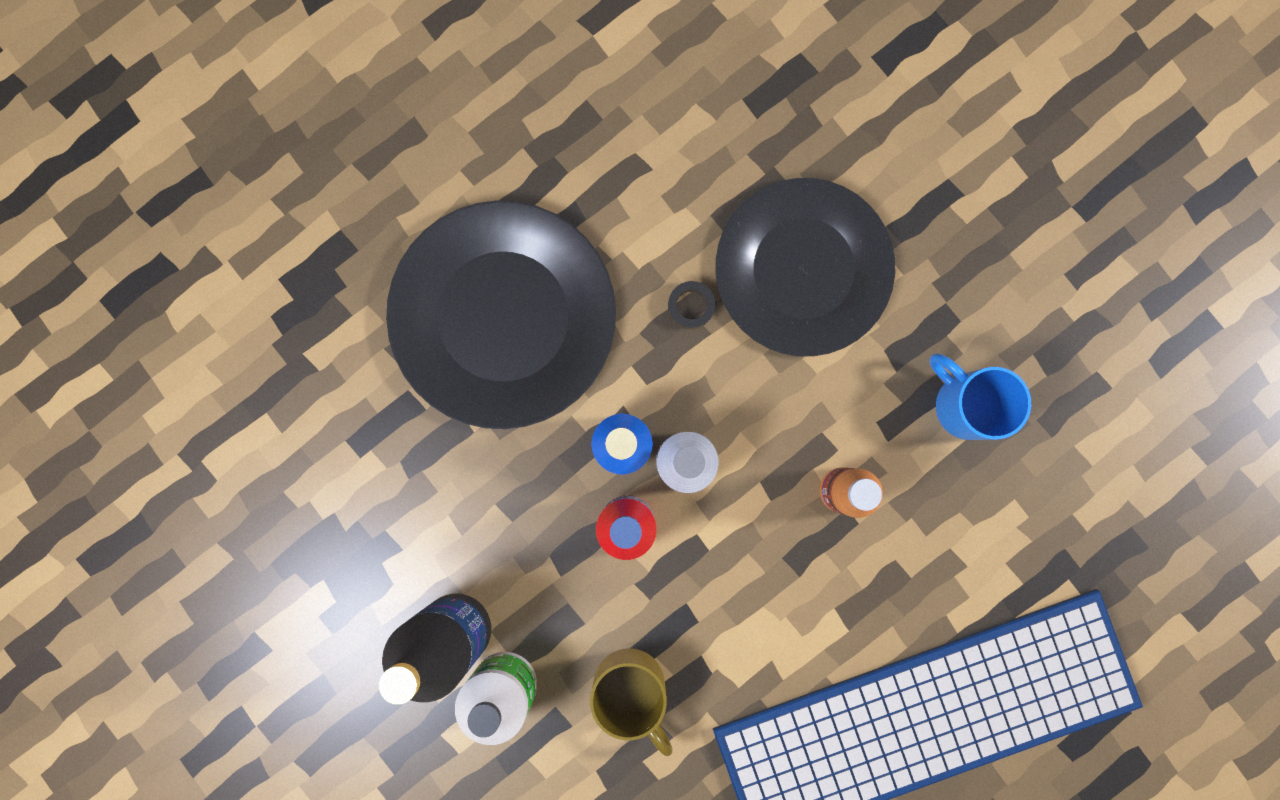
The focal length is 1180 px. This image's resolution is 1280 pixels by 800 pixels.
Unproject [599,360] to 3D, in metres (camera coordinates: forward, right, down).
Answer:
(1.248, -0.043, -0.042)

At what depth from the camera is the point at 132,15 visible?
1.285 meters

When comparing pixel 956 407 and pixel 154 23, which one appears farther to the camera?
pixel 154 23

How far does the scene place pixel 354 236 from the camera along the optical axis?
1274 mm

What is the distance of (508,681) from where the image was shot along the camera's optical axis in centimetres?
113.3

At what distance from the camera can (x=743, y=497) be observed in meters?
1.262

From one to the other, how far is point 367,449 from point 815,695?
542 millimetres

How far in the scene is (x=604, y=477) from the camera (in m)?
1.263

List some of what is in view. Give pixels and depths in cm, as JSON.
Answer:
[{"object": "bottle", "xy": [496, 698], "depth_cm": 111.0}, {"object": "keyboard", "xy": [937, 710], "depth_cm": 123.5}]

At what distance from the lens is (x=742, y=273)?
1.263m

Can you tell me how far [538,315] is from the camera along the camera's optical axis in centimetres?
126.6

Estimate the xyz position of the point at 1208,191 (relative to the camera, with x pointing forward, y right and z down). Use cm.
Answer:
(127.6, 61.5, -22.6)

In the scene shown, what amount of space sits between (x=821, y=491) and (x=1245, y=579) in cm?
46.3

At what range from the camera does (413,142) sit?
4.194ft

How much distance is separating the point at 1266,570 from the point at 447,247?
940 mm

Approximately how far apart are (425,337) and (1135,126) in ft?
2.625
